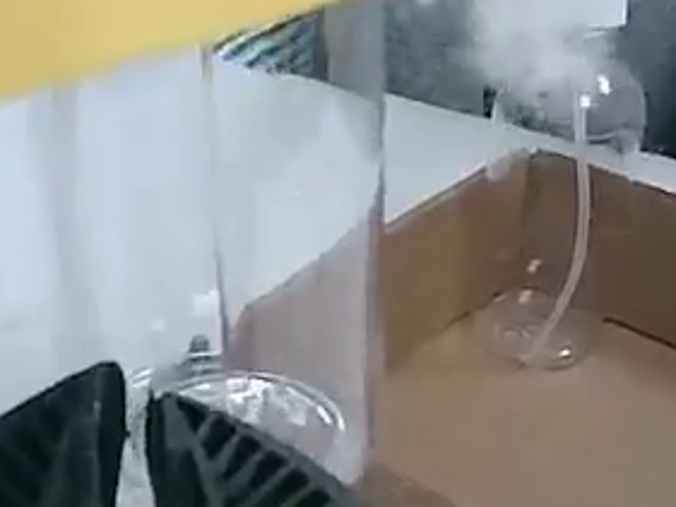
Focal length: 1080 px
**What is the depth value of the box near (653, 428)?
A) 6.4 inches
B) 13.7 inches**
B)

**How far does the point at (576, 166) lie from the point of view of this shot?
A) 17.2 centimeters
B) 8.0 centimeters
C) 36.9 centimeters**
C)

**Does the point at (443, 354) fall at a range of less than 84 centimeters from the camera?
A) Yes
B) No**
A)

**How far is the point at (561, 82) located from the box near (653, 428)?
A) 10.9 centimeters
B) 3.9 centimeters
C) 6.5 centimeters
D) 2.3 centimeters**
A)

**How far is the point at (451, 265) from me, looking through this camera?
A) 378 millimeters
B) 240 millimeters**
A)

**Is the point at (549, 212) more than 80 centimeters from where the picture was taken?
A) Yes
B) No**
B)

